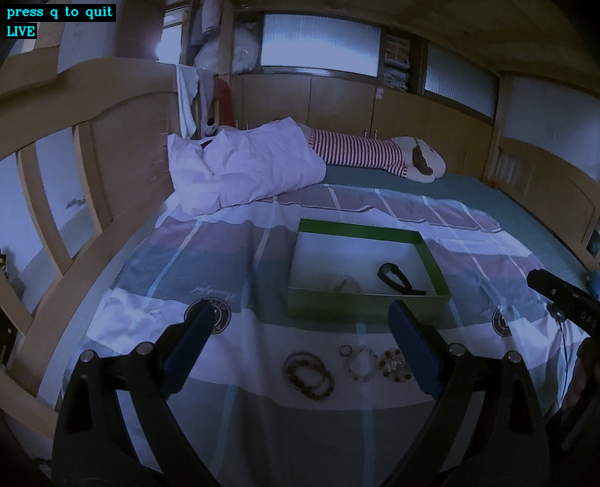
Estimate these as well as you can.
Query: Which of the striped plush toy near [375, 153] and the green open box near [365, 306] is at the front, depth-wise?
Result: The green open box.
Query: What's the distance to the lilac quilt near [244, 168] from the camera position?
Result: 67.1 centimetres.
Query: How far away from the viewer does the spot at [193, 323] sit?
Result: 8.6 centimetres.
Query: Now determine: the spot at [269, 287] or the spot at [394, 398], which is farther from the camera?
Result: The spot at [269, 287].
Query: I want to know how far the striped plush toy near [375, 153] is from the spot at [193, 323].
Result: 118.7 centimetres.
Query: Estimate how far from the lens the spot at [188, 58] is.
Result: 95.3 centimetres.
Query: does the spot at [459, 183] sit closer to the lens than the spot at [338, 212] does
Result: Nope.
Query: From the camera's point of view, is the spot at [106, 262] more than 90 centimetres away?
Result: Nope.
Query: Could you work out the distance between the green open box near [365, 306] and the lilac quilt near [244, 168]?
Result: 53.6 centimetres.
